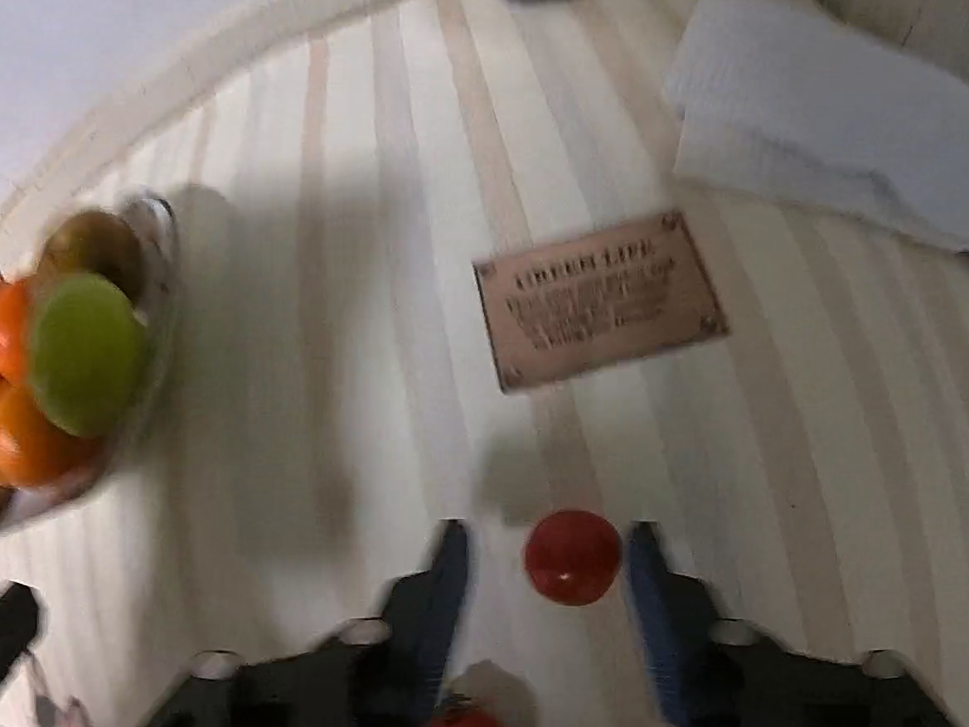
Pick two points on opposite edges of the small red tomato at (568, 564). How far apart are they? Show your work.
Real size ≈ 2.6 cm
Edge pixels: (554, 602), (589, 511)
Apparent size = sqrt((589 - 554)^2 + (602 - 511)^2) = 97 px
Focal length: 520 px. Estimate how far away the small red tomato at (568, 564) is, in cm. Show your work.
Depth = focal length * real size / apparent size = 520 * 2.6 / 97 = 13.9 cm
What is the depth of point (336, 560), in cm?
15.6
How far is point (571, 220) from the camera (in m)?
0.171
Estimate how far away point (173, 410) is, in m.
0.179
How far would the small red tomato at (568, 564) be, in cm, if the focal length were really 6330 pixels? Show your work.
Depth = focal length * real size / apparent size = 6330 * 2.6 / 97 = 169.7 cm
